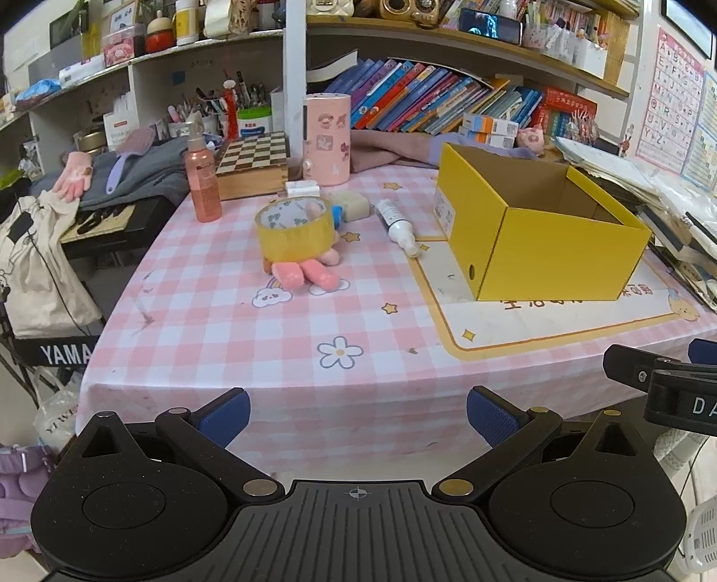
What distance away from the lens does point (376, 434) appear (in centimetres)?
31.7

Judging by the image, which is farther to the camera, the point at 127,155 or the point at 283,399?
the point at 127,155

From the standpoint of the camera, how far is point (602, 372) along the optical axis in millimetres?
326

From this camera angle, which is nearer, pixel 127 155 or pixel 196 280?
pixel 196 280

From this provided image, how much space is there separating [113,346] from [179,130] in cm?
71.6

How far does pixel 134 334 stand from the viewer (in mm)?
299

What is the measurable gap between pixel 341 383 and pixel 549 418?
0.21m

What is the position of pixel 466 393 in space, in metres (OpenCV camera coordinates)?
(0.100, 0.079, 0.298)

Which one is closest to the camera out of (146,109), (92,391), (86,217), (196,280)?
(92,391)

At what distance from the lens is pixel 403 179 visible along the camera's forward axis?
2.011ft

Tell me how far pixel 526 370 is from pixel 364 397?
161 mm

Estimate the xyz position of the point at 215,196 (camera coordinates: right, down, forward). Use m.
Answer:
(-0.218, -0.171, 0.453)

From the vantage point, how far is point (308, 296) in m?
0.35

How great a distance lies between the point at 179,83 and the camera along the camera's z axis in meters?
0.73

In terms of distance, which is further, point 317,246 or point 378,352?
point 317,246

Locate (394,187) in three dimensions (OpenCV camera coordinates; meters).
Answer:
(0.062, -0.223, 0.583)

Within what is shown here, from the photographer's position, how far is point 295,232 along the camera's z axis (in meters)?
0.34

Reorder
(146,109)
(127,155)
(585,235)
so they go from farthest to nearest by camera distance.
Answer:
(146,109) → (127,155) → (585,235)

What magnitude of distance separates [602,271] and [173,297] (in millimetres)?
522

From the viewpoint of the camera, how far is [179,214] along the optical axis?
1.608 ft

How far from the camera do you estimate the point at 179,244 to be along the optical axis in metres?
0.42

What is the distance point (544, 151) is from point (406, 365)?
796mm

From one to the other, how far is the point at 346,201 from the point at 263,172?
166 millimetres
